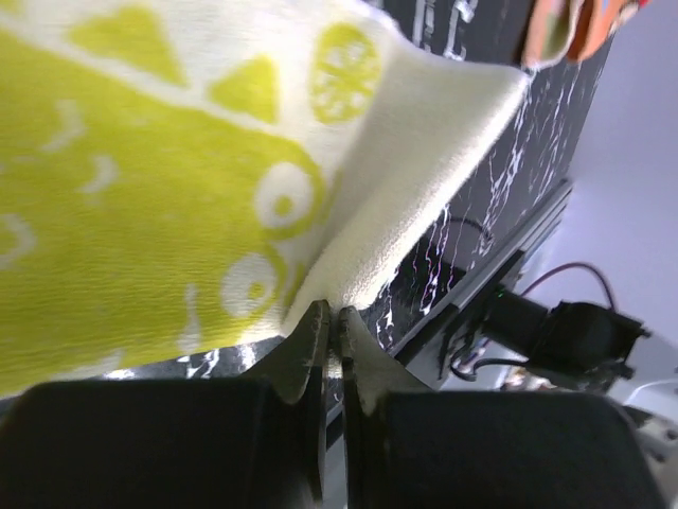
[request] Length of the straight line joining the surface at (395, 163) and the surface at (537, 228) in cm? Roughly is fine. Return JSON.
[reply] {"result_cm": 49}
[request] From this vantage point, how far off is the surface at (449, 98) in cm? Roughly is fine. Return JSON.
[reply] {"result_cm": 14}
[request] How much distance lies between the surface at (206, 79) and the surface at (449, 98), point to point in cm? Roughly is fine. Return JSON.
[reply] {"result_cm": 8}
